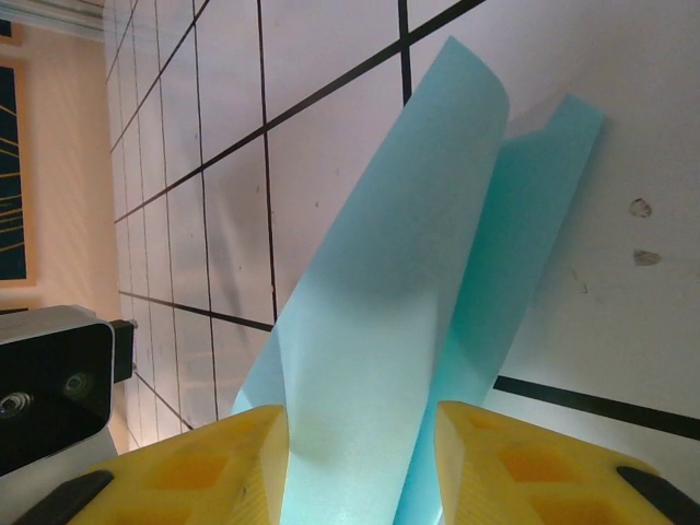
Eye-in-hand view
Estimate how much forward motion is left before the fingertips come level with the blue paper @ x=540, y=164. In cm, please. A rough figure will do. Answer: 3 centimeters
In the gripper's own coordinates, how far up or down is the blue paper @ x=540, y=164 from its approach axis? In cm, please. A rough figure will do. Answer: 5 centimeters up
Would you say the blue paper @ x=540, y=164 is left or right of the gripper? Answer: right
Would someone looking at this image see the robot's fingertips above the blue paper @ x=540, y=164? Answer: no
